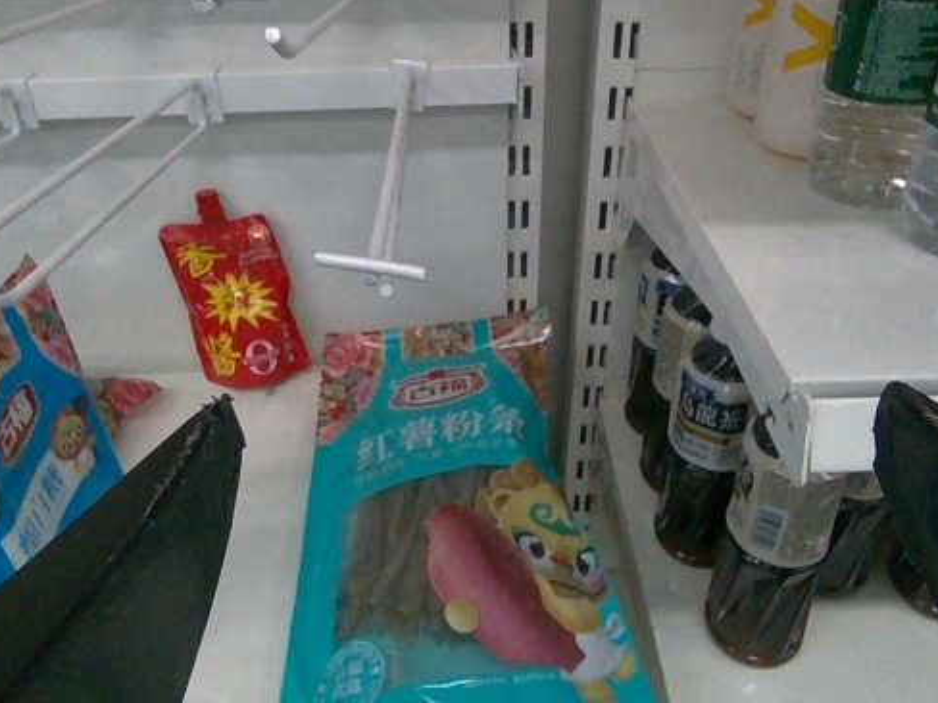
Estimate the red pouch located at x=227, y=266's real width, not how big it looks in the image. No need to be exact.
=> 0.09m
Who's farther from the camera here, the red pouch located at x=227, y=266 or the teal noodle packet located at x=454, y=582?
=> the red pouch
